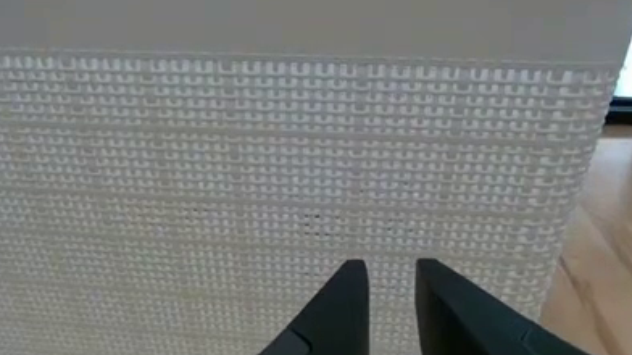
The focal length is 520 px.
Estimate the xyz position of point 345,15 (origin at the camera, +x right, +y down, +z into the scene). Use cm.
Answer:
(0.8, -4.4, 14.2)

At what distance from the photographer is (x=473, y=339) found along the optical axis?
7.0cm

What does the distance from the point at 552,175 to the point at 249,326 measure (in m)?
0.125

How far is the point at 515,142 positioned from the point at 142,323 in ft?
0.520

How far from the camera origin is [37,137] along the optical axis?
0.572ft

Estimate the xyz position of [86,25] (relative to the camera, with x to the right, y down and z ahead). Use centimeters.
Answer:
(-6.6, -4.4, 15.3)

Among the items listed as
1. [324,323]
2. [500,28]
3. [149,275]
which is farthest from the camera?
[149,275]

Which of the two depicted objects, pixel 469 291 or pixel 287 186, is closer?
pixel 469 291

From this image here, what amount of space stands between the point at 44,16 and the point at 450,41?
0.116 metres

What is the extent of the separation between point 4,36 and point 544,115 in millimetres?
160

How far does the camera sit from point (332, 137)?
6.28 inches

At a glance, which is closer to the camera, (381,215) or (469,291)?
(469,291)

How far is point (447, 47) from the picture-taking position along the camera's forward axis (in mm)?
142

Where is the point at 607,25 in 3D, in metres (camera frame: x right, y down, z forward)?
(0.078, -0.041, 0.136)

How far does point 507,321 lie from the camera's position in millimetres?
74

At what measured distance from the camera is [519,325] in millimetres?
73

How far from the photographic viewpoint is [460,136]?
154 millimetres

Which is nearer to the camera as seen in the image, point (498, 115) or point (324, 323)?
point (324, 323)

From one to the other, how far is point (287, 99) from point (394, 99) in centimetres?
3.1

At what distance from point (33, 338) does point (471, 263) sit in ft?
0.612

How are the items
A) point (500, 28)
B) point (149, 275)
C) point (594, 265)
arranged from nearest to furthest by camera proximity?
point (500, 28), point (149, 275), point (594, 265)

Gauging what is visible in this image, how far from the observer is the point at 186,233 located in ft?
0.609

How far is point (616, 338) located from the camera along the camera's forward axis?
31.3 cm
